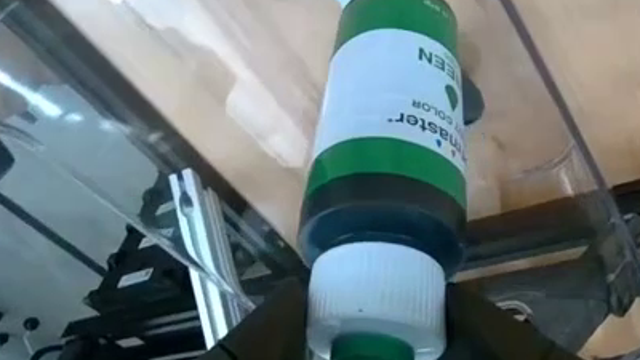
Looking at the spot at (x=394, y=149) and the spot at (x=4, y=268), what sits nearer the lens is the spot at (x=394, y=149).
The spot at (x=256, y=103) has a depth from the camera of 10.7 inches.
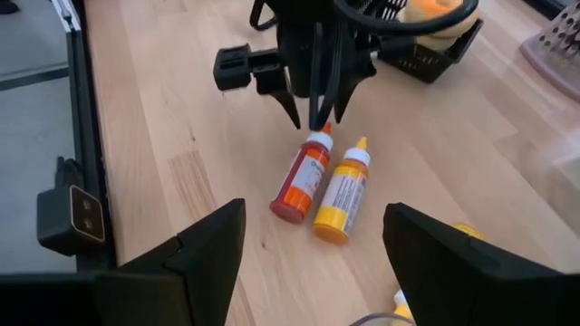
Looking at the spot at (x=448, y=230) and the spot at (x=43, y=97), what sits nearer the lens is the spot at (x=448, y=230).
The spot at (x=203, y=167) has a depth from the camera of 12.5 inches.
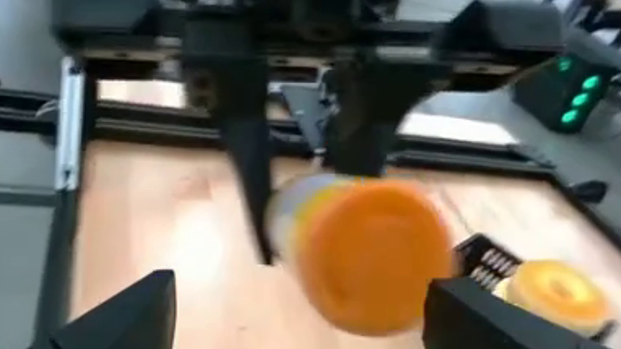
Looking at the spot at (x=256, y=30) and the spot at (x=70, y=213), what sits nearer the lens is the spot at (x=256, y=30).
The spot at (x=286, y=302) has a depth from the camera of 19.9 inches.
